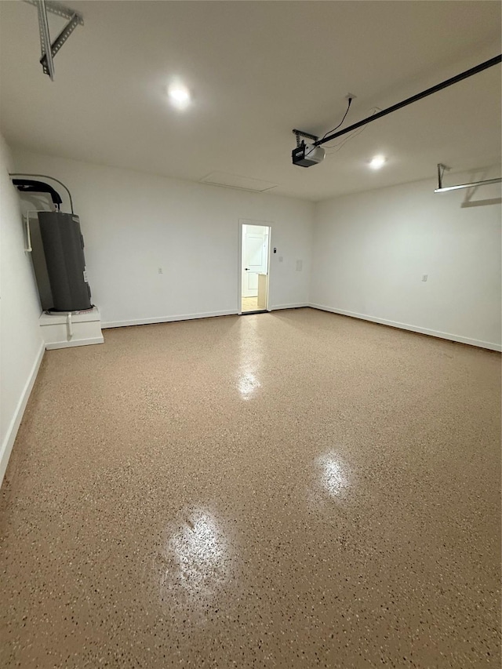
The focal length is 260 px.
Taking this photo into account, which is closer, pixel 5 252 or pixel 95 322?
pixel 5 252

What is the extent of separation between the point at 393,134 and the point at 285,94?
1393 mm

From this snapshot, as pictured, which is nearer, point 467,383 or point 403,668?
point 403,668

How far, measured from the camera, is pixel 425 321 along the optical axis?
15.4ft

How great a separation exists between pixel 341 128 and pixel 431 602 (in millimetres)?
3612

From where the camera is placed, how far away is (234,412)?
90.6 inches

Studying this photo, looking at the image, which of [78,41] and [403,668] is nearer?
[403,668]

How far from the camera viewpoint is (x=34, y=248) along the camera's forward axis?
12.3ft

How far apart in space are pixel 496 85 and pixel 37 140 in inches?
184

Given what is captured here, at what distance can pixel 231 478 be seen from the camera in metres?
1.63

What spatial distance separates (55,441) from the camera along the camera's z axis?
1915 mm

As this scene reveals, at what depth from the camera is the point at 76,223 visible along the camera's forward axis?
3.64 meters

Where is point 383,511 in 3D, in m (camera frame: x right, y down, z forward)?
(0.73, 0.98, 1.45)

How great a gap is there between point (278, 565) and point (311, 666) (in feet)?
1.03

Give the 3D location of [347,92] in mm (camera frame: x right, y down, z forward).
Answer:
(773, -1950, 2104)

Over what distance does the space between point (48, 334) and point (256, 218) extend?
4.36 metres

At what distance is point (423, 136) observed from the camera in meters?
2.84

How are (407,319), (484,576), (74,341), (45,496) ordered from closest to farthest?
(484,576), (45,496), (74,341), (407,319)

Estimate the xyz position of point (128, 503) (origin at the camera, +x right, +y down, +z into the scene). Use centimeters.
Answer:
(-68, 94, 146)

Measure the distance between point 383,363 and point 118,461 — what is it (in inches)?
125

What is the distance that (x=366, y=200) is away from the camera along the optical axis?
527cm

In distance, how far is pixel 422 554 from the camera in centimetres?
124

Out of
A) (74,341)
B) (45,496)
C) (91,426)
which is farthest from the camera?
(74,341)
